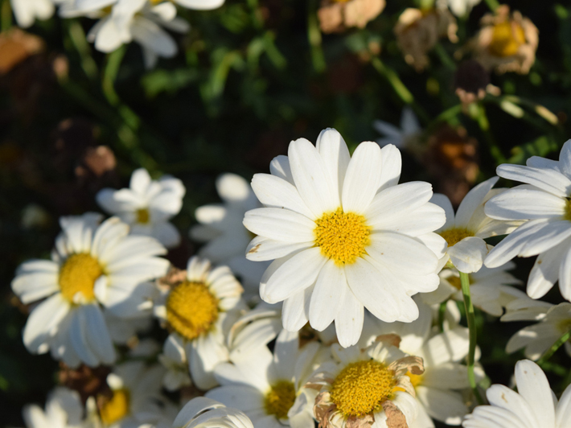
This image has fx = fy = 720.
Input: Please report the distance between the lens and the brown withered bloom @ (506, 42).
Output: roughly 8.7 in
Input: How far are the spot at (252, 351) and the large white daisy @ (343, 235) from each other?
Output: roughly 1.7 in
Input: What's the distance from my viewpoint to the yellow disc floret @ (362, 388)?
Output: roughly 6.6 in
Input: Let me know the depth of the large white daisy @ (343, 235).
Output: roughly 6.7 in
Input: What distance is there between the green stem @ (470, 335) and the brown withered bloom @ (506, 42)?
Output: roughly 4.0 in
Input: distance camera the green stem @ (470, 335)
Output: roughly 6.5 in
